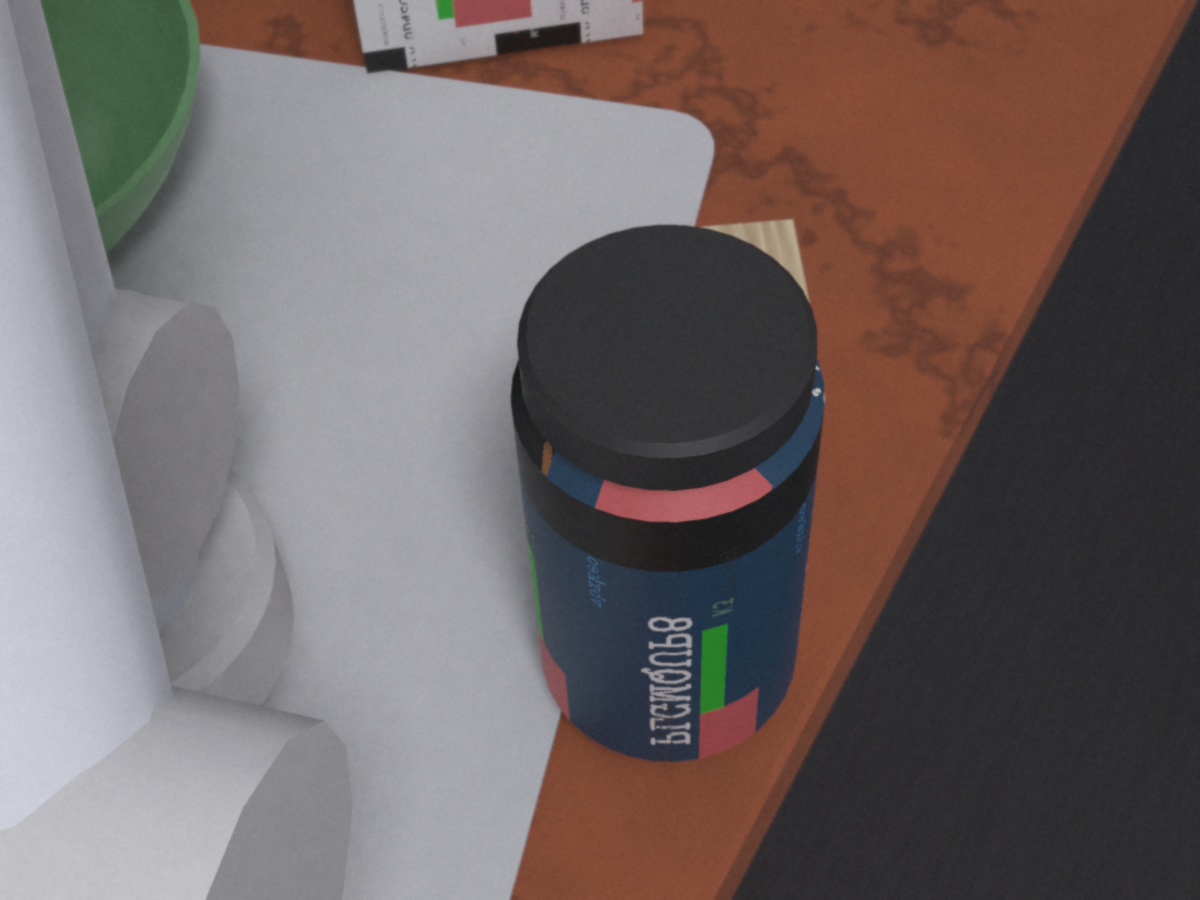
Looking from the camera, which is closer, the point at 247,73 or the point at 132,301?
the point at 132,301

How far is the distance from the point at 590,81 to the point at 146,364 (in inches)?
10.41

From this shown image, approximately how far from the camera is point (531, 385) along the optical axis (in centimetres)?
35.7

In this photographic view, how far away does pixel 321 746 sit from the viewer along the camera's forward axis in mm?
260

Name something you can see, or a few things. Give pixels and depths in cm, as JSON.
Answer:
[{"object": "jar", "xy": [668, 484], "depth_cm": 35.4}]

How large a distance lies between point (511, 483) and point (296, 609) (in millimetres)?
68

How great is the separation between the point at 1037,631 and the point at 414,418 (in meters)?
0.957

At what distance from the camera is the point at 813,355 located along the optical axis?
14.14 inches

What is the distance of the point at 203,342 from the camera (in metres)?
0.397

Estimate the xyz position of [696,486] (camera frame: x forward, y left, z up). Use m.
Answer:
(0.355, -0.019, -0.007)

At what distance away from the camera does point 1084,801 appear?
4.267 ft

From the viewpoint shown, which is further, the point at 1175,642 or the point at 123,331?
the point at 1175,642

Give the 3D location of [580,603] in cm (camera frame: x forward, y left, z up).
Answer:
(39.8, 0.4, -3.3)

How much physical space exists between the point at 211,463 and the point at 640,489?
11.1 cm

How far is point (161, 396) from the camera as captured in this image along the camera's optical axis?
0.381 meters

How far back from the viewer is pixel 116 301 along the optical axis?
0.383m

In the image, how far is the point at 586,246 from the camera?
37.6 cm
